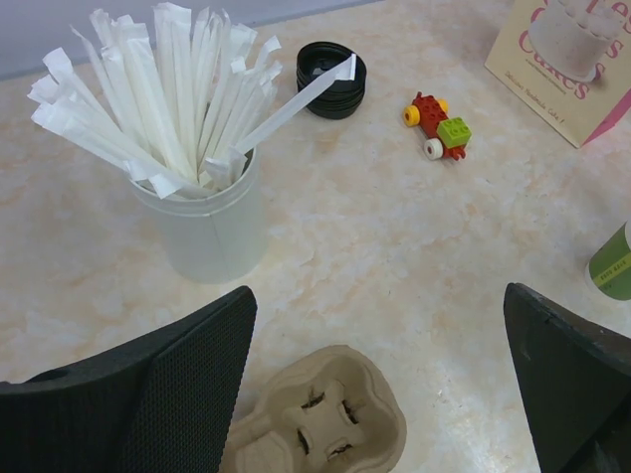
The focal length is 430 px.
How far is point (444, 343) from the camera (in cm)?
45.9
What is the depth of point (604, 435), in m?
0.08
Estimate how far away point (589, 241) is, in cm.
56.2
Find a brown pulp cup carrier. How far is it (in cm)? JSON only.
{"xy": [323, 427], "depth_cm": 36.0}
